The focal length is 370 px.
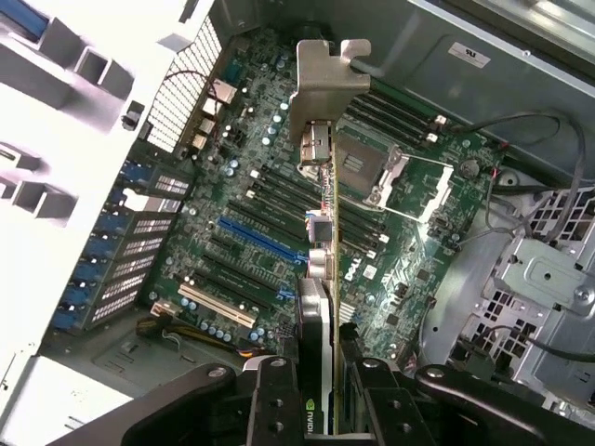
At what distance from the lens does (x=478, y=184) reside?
1.297 ft

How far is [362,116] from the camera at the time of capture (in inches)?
15.31

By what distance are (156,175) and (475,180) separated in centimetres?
32.3

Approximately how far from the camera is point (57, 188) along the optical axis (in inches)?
15.93

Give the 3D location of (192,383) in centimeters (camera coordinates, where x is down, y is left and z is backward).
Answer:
(4.1, 2.7, -9.6)

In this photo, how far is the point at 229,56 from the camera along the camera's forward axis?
0.373 m

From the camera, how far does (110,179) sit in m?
0.241

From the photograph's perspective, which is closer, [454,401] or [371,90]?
[454,401]

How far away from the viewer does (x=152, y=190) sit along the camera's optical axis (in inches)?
11.65

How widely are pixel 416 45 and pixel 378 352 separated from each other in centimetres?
30.4

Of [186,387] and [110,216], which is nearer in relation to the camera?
[186,387]

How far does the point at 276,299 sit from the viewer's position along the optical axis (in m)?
0.394

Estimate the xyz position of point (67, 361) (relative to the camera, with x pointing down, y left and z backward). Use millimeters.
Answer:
(94, 161, -254)

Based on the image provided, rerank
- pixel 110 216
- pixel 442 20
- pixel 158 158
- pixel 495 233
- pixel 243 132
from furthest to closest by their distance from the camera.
pixel 495 233 > pixel 243 132 > pixel 158 158 > pixel 110 216 > pixel 442 20

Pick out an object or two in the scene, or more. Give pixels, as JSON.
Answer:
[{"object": "bracket", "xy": [327, 83]}, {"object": "gpu", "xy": [320, 278]}]

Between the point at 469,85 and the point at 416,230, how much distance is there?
0.151 meters

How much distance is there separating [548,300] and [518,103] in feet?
0.572

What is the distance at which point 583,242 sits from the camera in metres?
0.324
